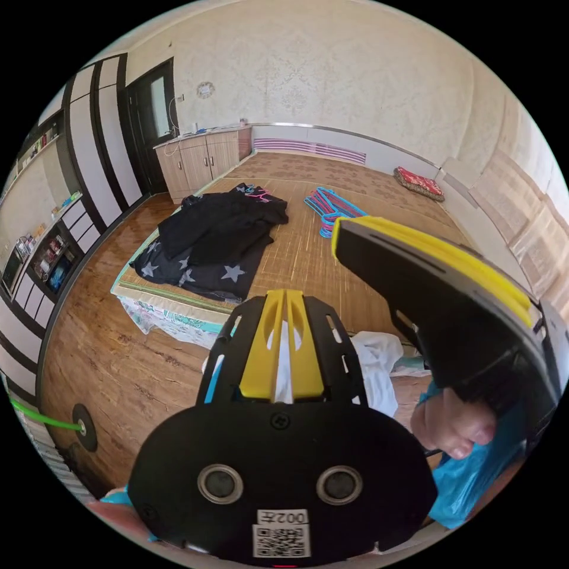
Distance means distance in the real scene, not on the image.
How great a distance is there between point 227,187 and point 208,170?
3.575ft

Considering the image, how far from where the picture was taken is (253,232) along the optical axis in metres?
0.653

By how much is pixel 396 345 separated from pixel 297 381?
0.485 meters

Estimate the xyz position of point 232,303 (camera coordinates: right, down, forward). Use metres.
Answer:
(-0.164, 0.046, 0.486)

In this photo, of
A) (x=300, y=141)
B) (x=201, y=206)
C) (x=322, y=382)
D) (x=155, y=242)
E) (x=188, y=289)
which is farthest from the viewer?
(x=300, y=141)

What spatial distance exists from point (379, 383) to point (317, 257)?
1.524ft

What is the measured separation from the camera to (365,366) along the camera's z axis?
1.215 feet

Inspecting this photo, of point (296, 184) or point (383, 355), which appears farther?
point (296, 184)

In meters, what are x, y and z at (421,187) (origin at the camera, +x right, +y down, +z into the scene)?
(1.517, -1.135, 1.316)

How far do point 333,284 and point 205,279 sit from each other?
1.427 feet

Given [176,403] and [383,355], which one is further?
[176,403]

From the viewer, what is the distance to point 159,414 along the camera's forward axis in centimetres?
67.1

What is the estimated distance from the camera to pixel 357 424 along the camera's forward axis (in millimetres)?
43

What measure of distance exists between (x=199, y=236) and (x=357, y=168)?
1.940m

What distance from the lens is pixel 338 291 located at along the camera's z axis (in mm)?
535

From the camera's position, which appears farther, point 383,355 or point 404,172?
point 404,172

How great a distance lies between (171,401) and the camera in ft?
2.426

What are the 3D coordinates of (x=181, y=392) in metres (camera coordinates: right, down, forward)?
(-0.642, 0.637, 0.785)

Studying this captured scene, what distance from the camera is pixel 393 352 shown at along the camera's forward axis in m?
0.404

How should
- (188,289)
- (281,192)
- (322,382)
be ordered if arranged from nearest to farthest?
(322,382), (188,289), (281,192)

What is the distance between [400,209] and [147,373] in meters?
2.171

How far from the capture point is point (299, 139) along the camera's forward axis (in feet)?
5.065

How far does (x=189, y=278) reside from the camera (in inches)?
20.73
